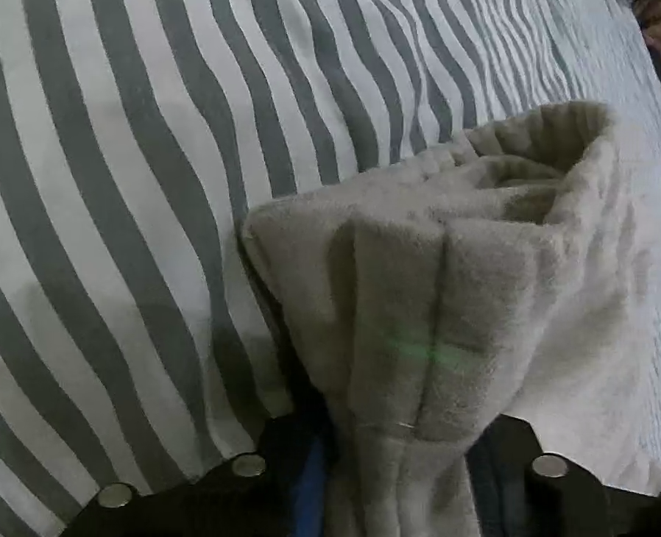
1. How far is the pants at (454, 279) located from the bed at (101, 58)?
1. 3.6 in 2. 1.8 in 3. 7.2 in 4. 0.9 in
1
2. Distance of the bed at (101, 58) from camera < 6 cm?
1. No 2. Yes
1
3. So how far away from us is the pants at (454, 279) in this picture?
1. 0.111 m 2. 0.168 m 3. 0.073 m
3
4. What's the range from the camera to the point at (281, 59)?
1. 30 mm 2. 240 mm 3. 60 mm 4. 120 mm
4
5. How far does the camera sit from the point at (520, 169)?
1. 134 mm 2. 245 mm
1
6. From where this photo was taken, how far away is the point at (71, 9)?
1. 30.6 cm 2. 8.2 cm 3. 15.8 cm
2
